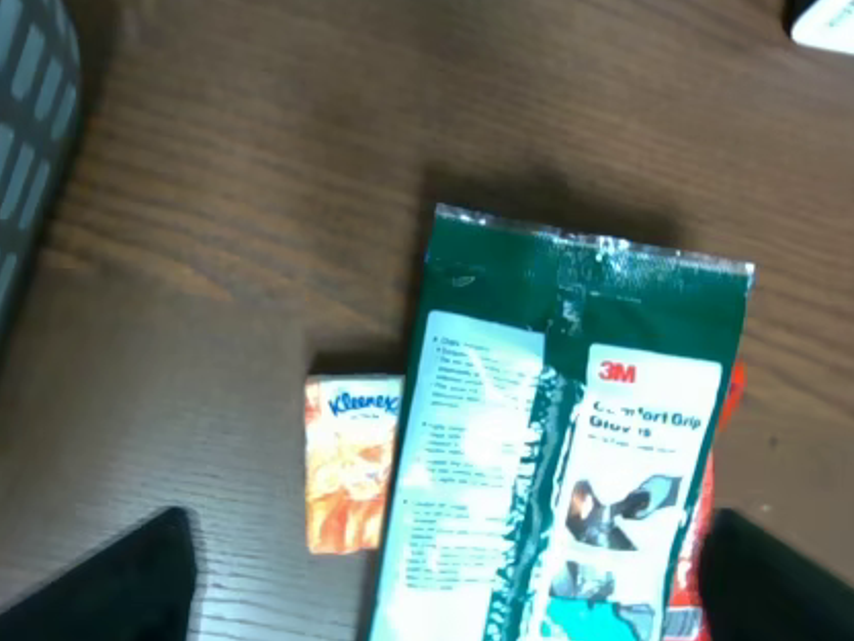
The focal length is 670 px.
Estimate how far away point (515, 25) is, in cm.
34.2
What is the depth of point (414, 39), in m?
0.331
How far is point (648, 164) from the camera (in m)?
0.352
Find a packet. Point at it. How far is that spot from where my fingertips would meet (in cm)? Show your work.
Where the fingertips would meet: at (434, 545), depth ≈ 9.5 cm
Packet: at (580, 328), depth ≈ 28.3 cm
Ahead = object depth − fingertip depth = 28.3 − 9.5 = 18.8 cm
Right of the fingertips ≈ 6.0 cm
Down from the fingertips ≈ -2.6 cm
Straight-line distance = √(ahead² + right² + down²) = √(18.8² + 6.0² + (-2.6)²) = 19.9 cm
